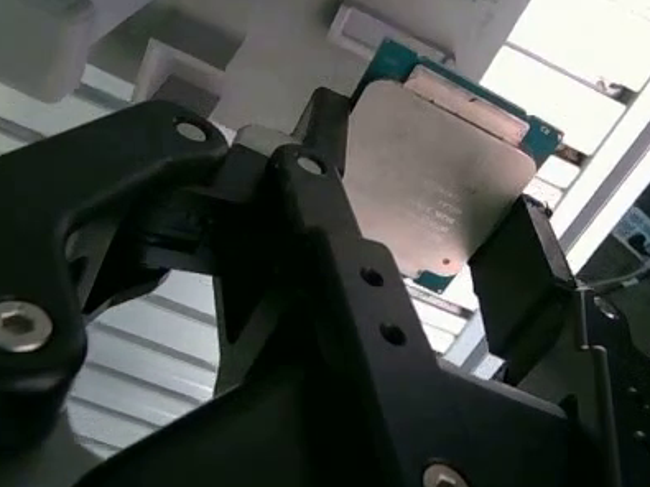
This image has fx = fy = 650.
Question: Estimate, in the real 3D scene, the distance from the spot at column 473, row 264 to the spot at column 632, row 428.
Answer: Approx. 8cm.

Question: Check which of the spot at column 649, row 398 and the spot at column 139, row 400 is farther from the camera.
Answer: The spot at column 139, row 400.

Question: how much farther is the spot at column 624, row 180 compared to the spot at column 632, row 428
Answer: Approx. 25cm.

